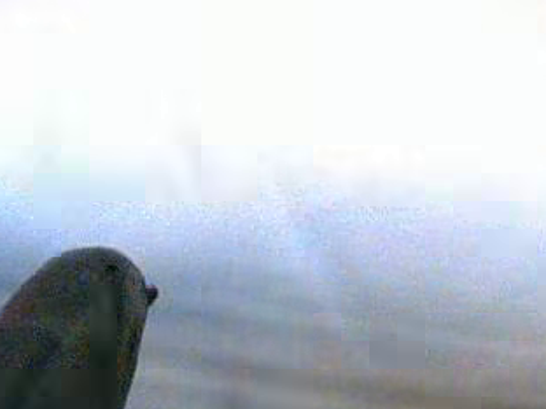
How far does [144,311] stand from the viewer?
106mm

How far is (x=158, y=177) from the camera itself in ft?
1.097

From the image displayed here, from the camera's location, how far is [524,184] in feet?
1.052

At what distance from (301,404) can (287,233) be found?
3.62 inches

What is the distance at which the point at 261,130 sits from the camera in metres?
0.345

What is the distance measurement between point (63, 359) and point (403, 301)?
0.253 metres

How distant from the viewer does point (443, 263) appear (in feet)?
1.014

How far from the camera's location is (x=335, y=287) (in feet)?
1.042

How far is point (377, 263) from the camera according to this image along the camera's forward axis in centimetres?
31.4

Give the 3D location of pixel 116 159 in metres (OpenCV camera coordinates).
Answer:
(-0.073, -0.021, 0.338)

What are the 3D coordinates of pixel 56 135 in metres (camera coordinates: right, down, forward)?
(-0.102, -0.033, 0.344)

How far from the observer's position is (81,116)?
1.155 ft

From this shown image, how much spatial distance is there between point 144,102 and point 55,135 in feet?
0.150

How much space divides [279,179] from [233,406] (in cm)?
12.1

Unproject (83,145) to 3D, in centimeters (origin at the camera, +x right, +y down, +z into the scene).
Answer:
(-8.9, -2.7, 34.2)

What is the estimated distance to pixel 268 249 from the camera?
1.054ft
